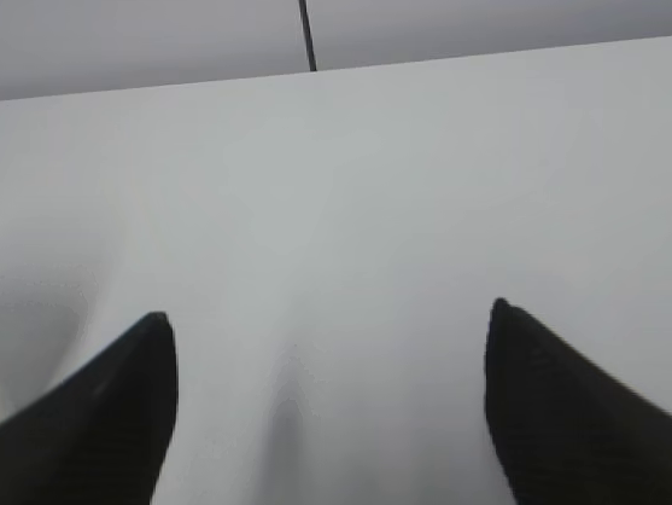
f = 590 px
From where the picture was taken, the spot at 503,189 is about 26.0 cm away.
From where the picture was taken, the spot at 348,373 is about 20.7 cm away.
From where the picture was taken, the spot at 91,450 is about 8.3 cm away.
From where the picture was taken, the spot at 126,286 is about 25.0 cm away.
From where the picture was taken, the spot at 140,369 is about 10.0 cm away.
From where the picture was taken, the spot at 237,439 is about 19.6 cm away.
